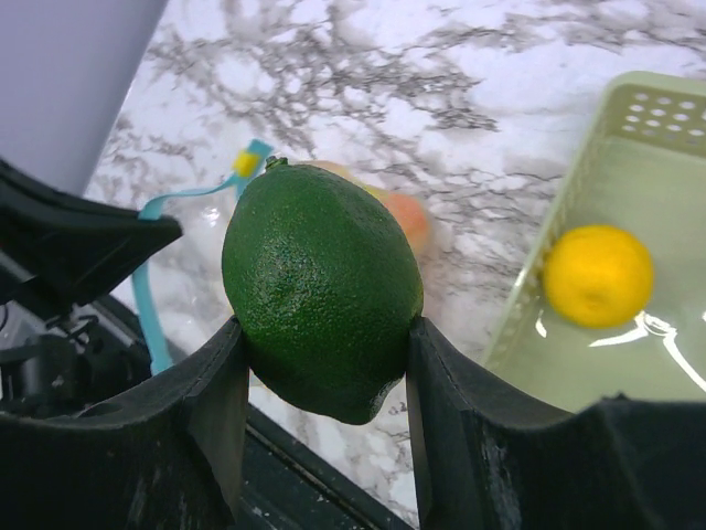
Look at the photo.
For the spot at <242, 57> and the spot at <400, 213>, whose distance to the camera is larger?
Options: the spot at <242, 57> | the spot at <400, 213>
the spot at <242, 57>
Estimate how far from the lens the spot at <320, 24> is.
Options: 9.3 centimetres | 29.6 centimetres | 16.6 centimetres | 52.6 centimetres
52.6 centimetres
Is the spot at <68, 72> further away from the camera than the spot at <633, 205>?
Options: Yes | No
Yes
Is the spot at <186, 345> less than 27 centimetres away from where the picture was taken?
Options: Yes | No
No
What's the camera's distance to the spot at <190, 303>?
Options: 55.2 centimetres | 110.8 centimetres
55.2 centimetres
